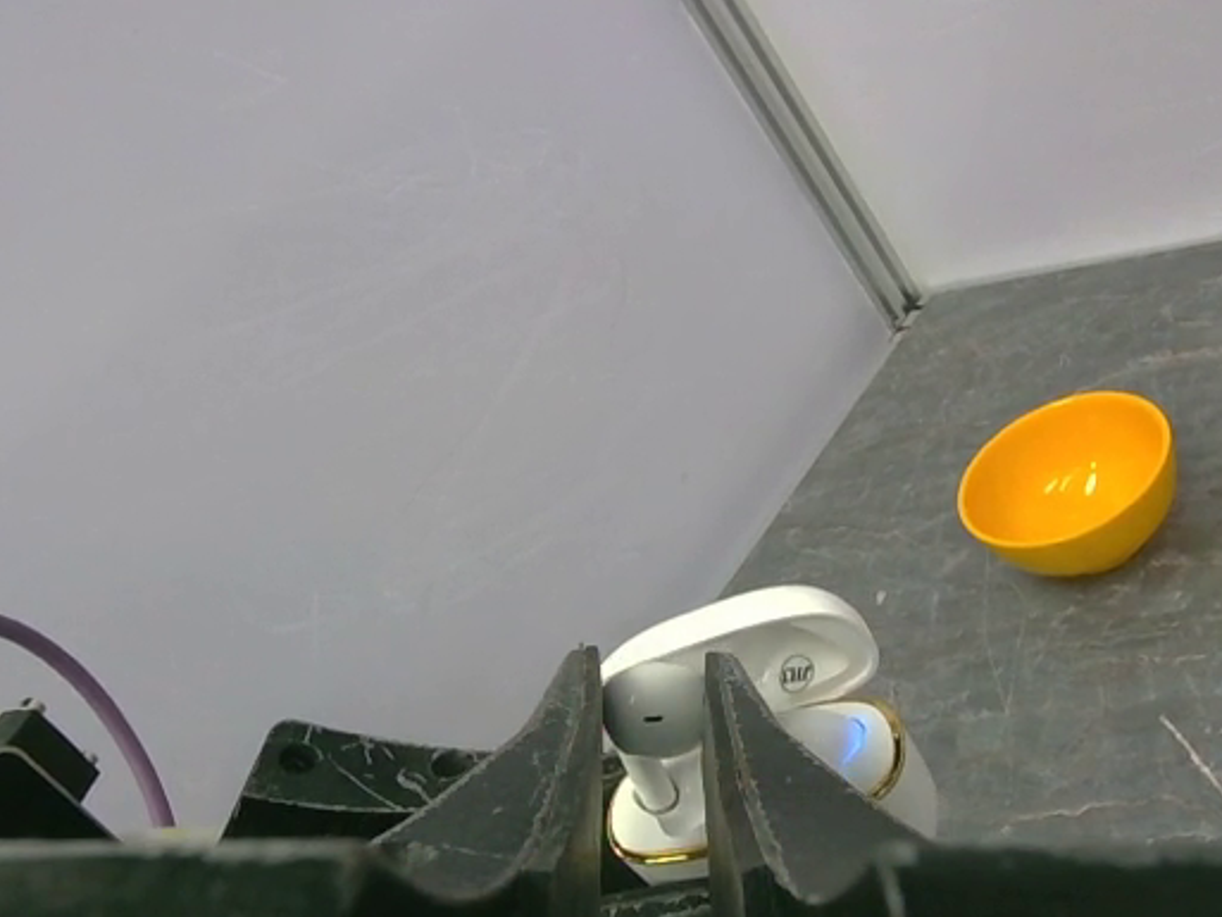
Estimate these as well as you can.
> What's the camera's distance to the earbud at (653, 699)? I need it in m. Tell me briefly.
In this image, the depth of the earbud at (653, 699) is roughly 0.148 meters.
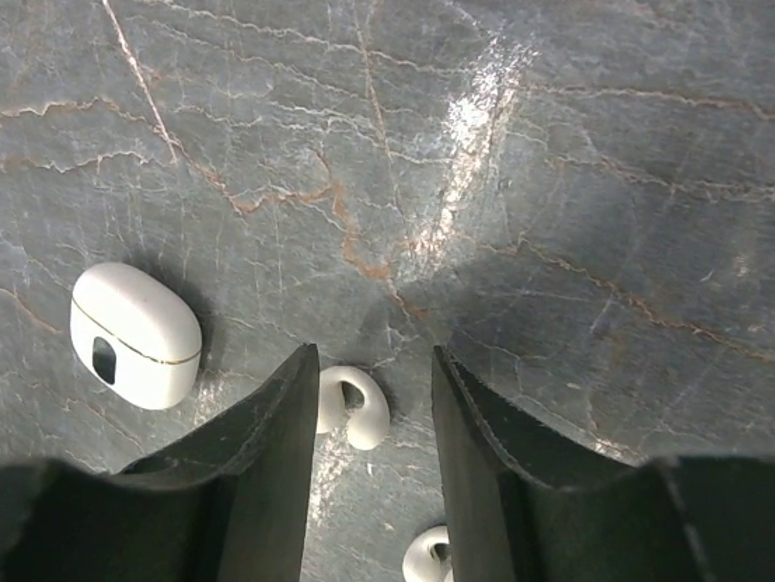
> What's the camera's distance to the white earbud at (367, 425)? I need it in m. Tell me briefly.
In this image, the depth of the white earbud at (367, 425) is roughly 0.160 meters.
